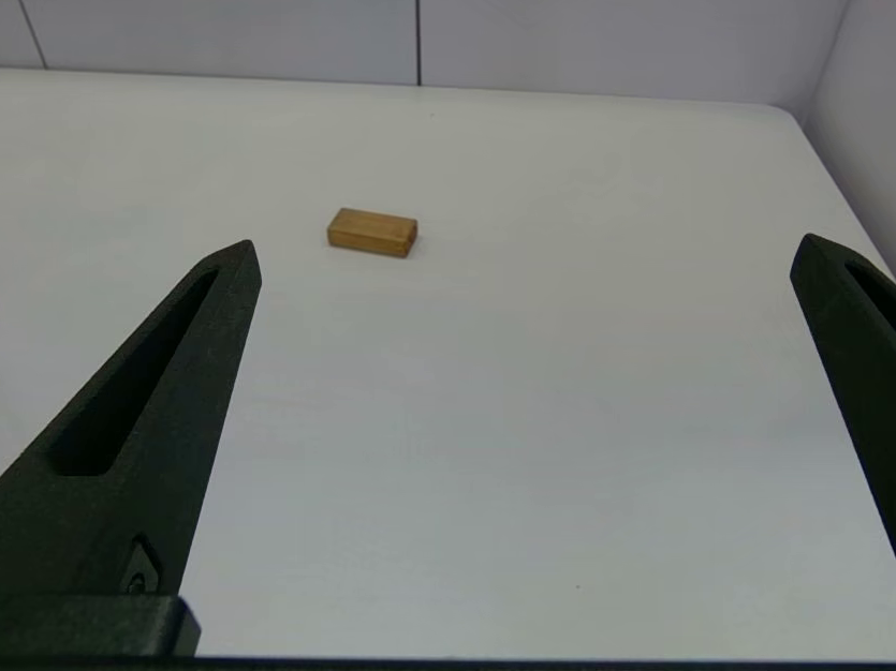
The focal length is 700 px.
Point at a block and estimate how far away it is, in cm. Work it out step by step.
Pixel: (375, 233)
Edges: (329, 225), (415, 239)
Span in pixels = sqrt((415 - 329)^2 + (239 - 225)^2) = 87 px
Real span ≈ 6.3 cm
Depth = focal length * real span / span in pixels = 700 * 6.3 / 87 = 50.7 cm
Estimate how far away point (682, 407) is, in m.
0.384
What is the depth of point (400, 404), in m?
0.383
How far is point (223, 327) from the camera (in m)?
0.105
